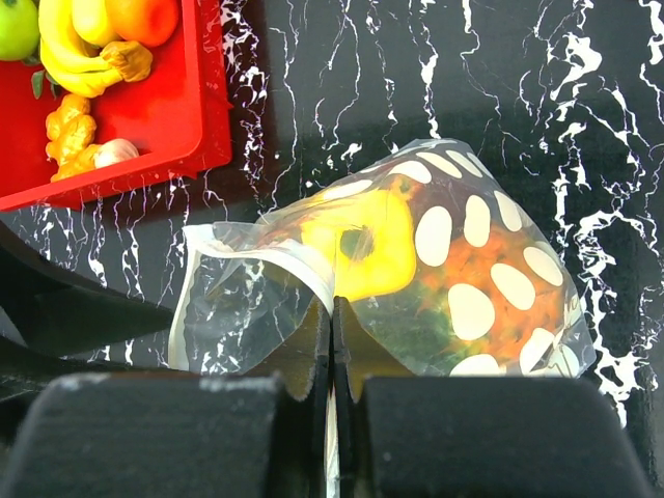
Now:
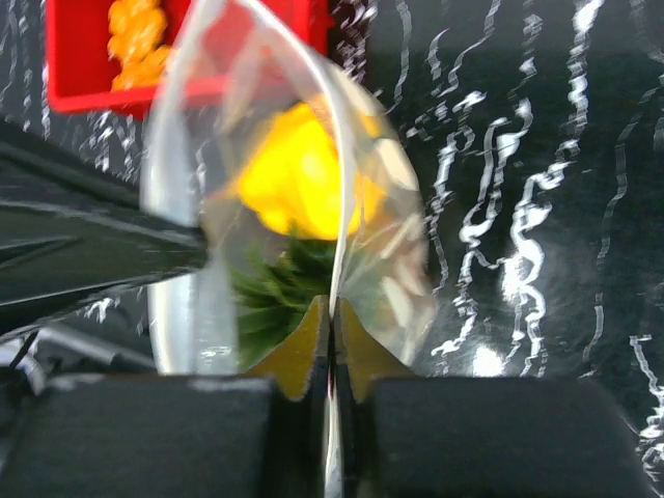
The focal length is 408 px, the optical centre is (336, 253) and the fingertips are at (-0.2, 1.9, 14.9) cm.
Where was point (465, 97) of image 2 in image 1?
[347, 147]
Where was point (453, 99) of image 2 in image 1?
[338, 151]
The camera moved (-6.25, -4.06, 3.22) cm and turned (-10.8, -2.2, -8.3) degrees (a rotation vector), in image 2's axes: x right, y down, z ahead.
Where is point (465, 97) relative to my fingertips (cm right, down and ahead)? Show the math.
In image 1: (347, 147)
Lens distortion: small
With the camera's turn undone = (347, 147) rotated by (10.8, 2.2, 8.3) degrees = (386, 64)
Disparity in x = 386 - 465 = -79 px
Pixels from centre = 386 - 336 = 50 px
Depth = (focal length * move right - pixels from centre * move ahead) / disparity = (408 * (-6.25) - 50 * 3.22) / (-79) = (-2550 - 161) / (-79) = -2711 / (-79) = 34.3 cm
Right of the camera ~ 11.0 cm
Down from the camera ~ -13.3 cm
Offset = (right, down, depth) - fingertips = (11.0, -13.3, 34.3) - (-0.2, 1.9, 14.9) = (11.2, -15.2, 19.4) cm
If I closed now, would that point be between the fingertips? no
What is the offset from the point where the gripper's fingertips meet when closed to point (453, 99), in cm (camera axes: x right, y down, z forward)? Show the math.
In image 1: (338, 151)
Lens distortion: small
With the camera's turn undone = (338, 151) rotated by (10.8, 2.2, 8.3) degrees = (376, 67)
Disparity in x = 376 - 453 = -77 px
Pixels from centre = 376 - 336 = 40 px
Depth = (focal length * move right - pixels from centre * move ahead) / disparity = (408 * (-6.25) - 40 * 3.22) / (-77) = (-2550 - 128.8) / (-77) = -2678.8 / (-77) = 34.8 cm
Right of the camera ~ 10.1 cm
Down from the camera ~ -13.3 cm
Offset = (right, down, depth) - fingertips = (10.1, -13.3, 34.8) - (-0.2, 1.9, 14.9) = (10.3, -15.2, 19.9) cm
If I closed now, would that point be between the fingertips? no
